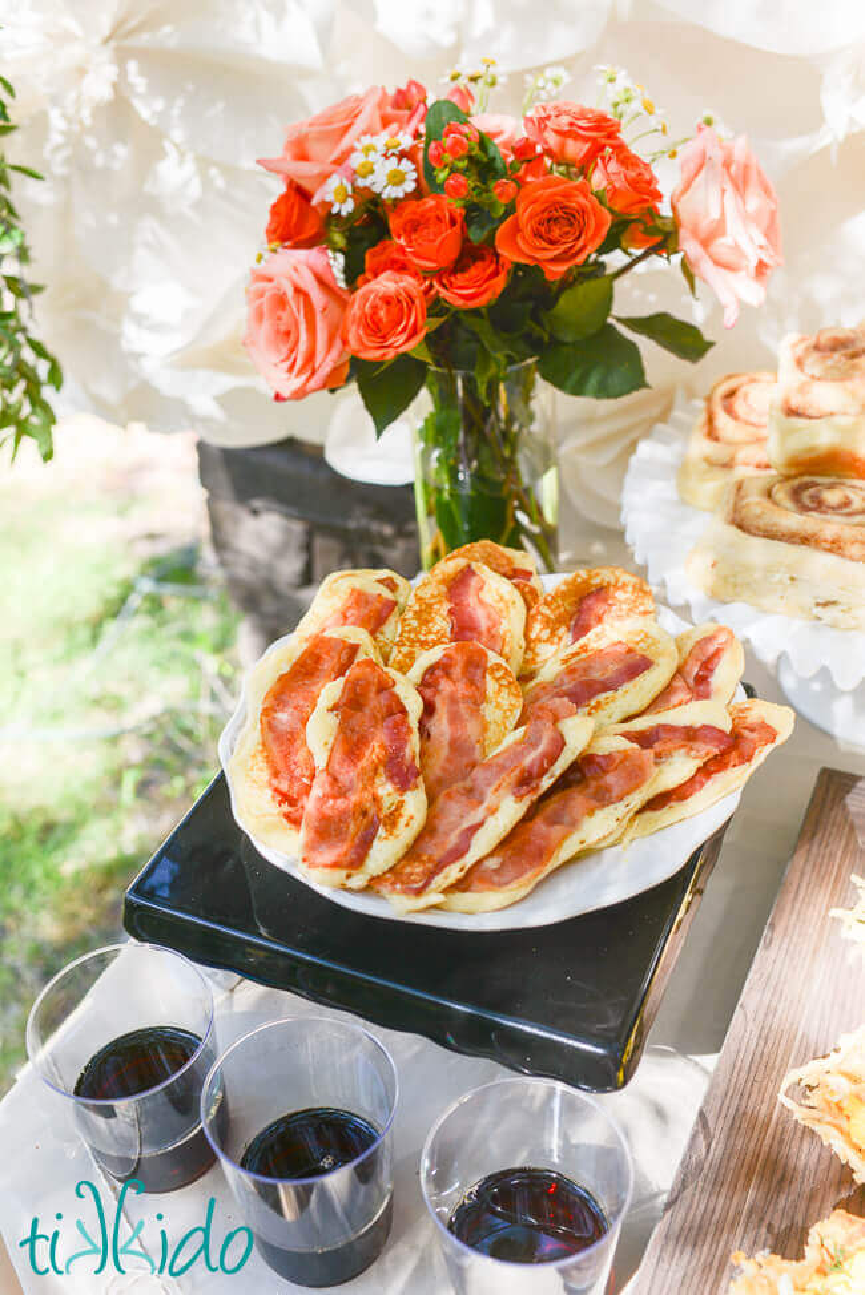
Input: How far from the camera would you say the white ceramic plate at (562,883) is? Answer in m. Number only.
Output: 0.835
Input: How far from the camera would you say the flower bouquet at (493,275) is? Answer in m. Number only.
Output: 0.949
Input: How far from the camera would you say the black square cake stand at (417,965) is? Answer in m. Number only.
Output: 0.832
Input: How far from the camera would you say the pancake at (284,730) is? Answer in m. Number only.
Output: 0.897
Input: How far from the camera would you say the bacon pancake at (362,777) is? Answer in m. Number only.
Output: 0.840
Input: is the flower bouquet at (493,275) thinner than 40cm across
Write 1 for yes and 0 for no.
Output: 1
